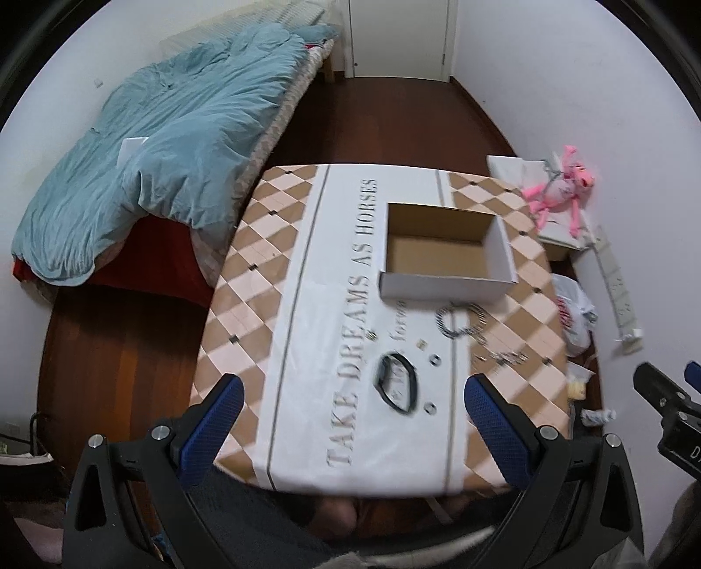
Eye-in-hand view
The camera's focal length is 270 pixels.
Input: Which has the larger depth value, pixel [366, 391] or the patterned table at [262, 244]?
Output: The farther one is the patterned table at [262, 244].
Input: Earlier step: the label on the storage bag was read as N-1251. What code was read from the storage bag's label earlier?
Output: The code read from the label was N-1251.
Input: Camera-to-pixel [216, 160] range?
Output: Its depth is about 41.3 centimetres.
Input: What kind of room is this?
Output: It looks like a bedroom with white walls and a dark wooden floor.
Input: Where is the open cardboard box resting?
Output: The open box is on the table, towards the far right side.
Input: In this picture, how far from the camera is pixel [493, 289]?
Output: Somewhere near 32.4 centimetres.
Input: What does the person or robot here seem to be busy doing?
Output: Sorting jewelry, possibly into a box
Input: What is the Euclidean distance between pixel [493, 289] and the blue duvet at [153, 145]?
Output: Estimated: 65.4 centimetres.
